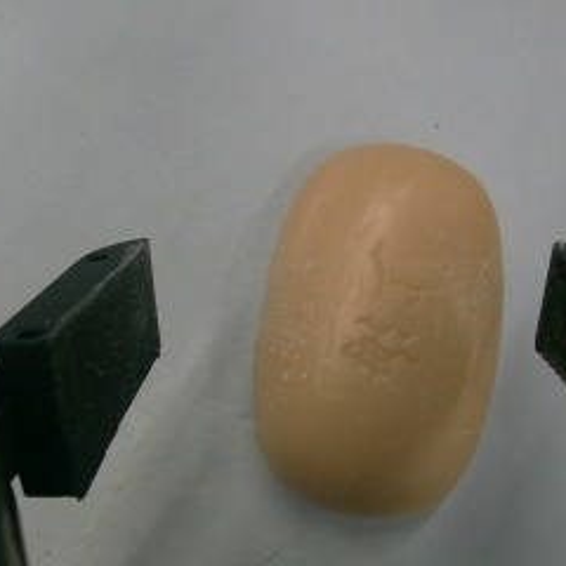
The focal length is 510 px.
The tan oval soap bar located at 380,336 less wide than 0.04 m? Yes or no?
No

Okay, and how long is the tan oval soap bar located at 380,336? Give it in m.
Approximately 0.09 m

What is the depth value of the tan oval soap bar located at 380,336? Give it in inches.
Approximately 5 in

